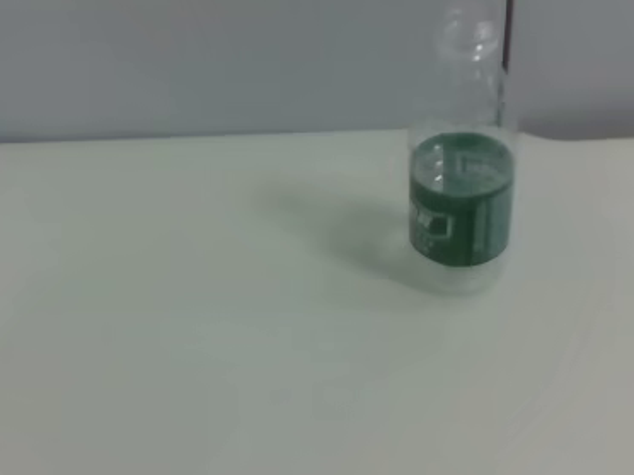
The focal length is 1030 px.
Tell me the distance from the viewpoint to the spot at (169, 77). Approximately 708mm
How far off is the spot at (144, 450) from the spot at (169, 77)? Approximately 290mm
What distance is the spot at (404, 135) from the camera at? Approximately 755mm
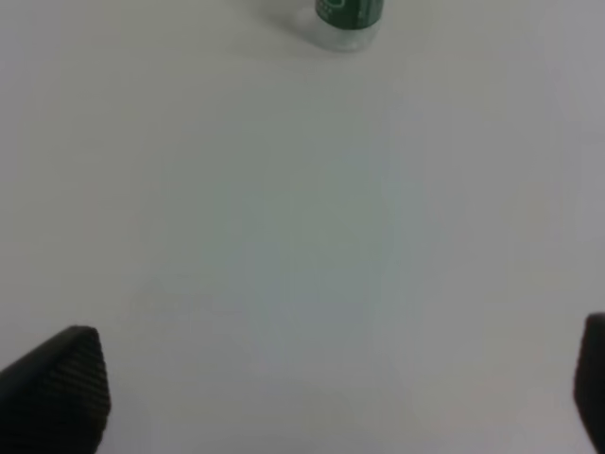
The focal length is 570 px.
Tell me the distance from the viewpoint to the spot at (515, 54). Approximately 472mm
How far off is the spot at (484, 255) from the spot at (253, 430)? Approximately 172mm
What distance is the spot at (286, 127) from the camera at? Approximately 409mm
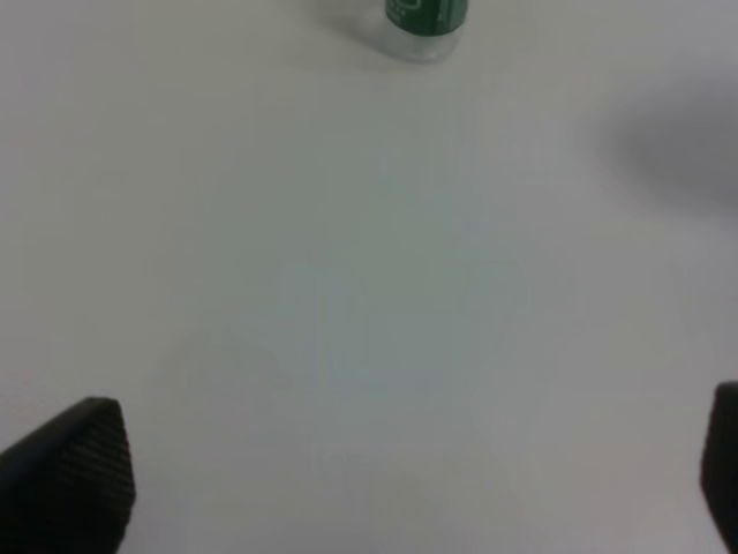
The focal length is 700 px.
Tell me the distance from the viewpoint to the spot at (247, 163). Approximately 402mm
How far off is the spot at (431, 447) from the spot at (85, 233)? Approximately 209mm
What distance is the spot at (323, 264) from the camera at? Approximately 362mm
